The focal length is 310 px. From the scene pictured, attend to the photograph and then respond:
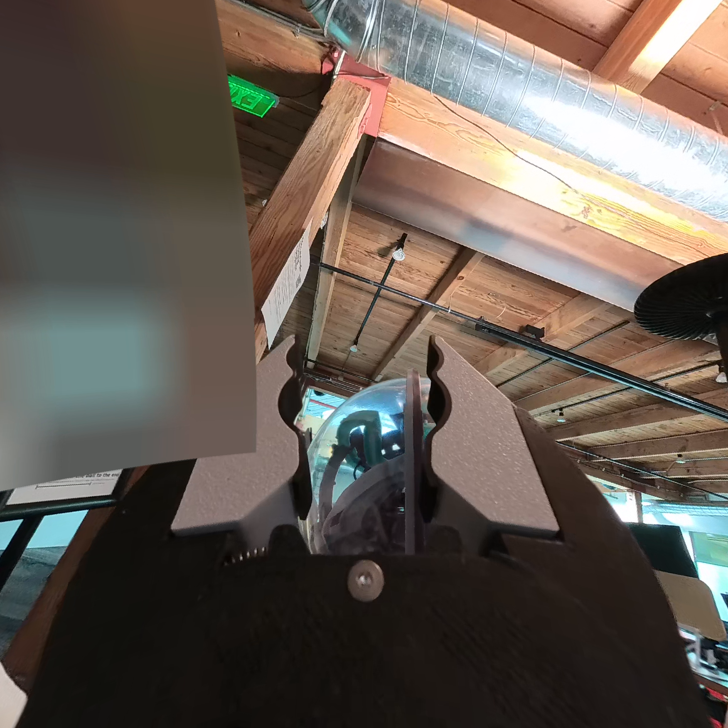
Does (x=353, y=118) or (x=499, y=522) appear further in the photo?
(x=353, y=118)

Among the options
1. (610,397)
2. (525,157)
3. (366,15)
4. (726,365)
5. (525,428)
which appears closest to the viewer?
(525,428)

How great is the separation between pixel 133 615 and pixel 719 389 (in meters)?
5.749

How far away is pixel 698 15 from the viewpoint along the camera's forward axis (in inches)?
47.93

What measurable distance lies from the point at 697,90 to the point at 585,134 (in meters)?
1.066

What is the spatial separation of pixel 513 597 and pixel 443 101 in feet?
6.737

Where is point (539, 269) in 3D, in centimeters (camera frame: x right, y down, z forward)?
(119.7, -64.2, 210.3)

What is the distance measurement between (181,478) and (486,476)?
6.9 cm

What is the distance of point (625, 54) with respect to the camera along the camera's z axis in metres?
1.441

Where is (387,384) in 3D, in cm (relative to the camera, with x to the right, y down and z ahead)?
(1.4, 1.2, 17.7)

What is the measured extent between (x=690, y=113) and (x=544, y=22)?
98.5 centimetres

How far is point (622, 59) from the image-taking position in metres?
1.459

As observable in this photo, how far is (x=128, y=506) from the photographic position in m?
0.064

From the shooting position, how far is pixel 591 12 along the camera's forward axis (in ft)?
4.988

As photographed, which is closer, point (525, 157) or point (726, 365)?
point (726, 365)

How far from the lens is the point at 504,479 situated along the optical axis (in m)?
0.070

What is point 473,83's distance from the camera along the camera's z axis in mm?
1242

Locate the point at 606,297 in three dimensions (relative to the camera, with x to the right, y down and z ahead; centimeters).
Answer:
(167.4, -46.2, 212.7)

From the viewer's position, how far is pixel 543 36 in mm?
1636

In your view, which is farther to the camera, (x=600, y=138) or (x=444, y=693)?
(x=600, y=138)

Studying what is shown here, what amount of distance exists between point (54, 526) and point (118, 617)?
13.982ft

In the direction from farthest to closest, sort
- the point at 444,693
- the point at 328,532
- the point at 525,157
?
the point at 525,157, the point at 328,532, the point at 444,693

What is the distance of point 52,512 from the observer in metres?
0.555
